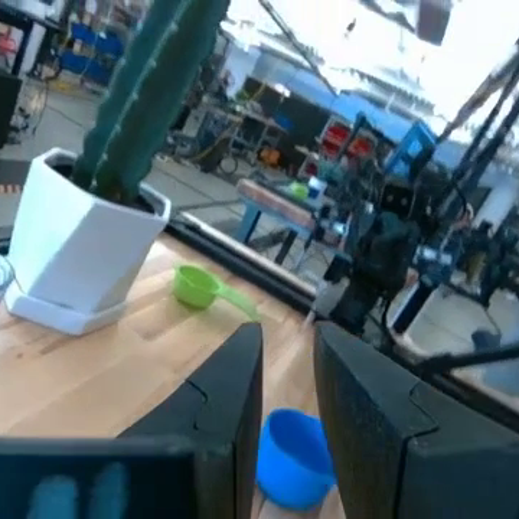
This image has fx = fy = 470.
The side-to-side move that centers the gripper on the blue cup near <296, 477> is 2.5 cm to the right.
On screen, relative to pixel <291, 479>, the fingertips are higher.
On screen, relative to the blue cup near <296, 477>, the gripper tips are higher.
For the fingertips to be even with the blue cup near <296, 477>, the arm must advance 18.0 cm.
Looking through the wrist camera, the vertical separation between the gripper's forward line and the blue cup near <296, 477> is 21.8 cm down.
